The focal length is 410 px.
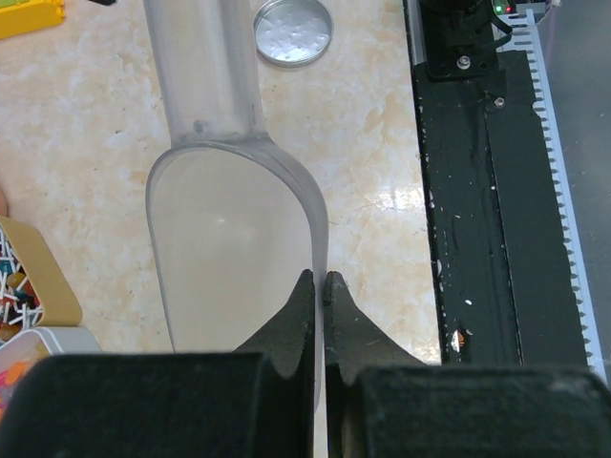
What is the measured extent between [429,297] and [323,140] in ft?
0.591

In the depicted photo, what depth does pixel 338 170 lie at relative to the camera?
15.69 inches

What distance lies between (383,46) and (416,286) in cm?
25.1

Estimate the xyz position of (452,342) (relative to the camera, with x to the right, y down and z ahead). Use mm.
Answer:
(126, 97, 349)

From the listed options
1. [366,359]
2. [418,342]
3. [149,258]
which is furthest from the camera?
[149,258]

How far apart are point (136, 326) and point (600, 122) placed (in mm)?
478

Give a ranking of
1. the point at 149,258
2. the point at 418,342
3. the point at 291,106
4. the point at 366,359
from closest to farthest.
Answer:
the point at 366,359
the point at 418,342
the point at 149,258
the point at 291,106

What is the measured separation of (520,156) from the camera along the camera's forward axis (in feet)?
1.244

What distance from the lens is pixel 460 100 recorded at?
0.401 m

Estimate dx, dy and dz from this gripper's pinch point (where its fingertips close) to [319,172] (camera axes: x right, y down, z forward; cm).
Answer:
(0.7, -7.4, 25.1)

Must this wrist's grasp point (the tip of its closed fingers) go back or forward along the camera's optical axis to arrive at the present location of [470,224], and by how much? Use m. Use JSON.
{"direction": "forward", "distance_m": 0.222}

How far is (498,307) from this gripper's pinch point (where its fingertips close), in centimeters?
26.3

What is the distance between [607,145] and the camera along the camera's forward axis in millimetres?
376

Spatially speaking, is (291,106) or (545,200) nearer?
(545,200)

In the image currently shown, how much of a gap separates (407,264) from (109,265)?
0.913 feet

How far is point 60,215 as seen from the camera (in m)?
0.412

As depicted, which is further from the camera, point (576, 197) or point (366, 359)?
point (576, 197)

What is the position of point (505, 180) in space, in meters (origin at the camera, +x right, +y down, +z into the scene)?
(0.186, -0.045, 0.375)

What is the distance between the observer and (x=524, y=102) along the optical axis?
391 millimetres

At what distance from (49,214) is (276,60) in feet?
0.900

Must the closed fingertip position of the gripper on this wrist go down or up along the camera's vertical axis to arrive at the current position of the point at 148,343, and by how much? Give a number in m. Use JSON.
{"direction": "down", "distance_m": 0.084}

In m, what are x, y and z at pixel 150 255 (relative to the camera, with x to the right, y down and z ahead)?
(-0.146, 0.025, 0.395)

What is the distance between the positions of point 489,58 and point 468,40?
0.028 meters

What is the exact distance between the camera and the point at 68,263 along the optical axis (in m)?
0.399

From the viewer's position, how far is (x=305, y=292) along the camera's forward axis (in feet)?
0.391

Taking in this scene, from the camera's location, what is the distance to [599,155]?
0.375 meters

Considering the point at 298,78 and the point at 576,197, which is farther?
the point at 298,78
